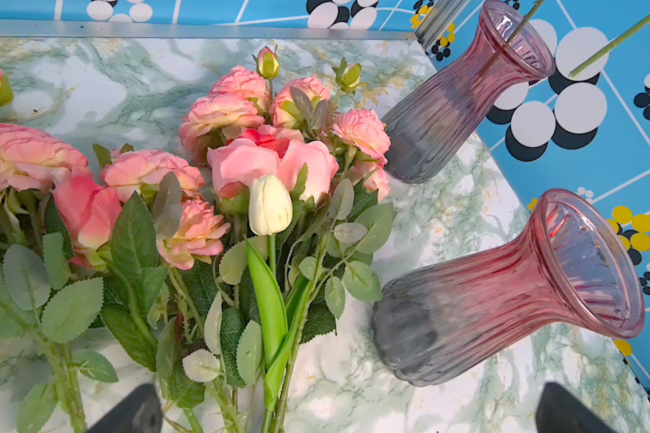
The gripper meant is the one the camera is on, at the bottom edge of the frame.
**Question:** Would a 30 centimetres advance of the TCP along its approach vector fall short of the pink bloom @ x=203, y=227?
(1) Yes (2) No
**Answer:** (2) No

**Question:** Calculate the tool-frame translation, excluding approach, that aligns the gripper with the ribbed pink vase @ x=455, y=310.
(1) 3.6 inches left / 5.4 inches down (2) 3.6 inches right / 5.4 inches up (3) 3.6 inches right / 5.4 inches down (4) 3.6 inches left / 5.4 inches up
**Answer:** (3) 3.6 inches right / 5.4 inches down

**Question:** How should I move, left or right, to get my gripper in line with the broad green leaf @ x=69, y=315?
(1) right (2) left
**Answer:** (2) left

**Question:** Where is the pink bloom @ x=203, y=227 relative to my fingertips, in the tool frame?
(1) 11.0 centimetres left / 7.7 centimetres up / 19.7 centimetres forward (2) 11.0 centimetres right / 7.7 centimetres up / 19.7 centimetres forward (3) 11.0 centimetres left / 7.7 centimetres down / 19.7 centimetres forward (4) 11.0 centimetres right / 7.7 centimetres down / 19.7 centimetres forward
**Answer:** (3) 11.0 centimetres left / 7.7 centimetres down / 19.7 centimetres forward

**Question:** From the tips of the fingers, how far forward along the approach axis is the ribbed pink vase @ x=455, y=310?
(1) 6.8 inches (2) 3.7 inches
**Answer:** (1) 6.8 inches

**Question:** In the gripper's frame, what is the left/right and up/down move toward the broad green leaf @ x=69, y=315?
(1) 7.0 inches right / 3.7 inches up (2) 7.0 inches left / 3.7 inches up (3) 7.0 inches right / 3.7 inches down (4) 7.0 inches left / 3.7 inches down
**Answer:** (4) 7.0 inches left / 3.7 inches down

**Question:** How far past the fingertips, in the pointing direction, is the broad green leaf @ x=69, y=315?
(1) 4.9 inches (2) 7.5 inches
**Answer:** (1) 4.9 inches

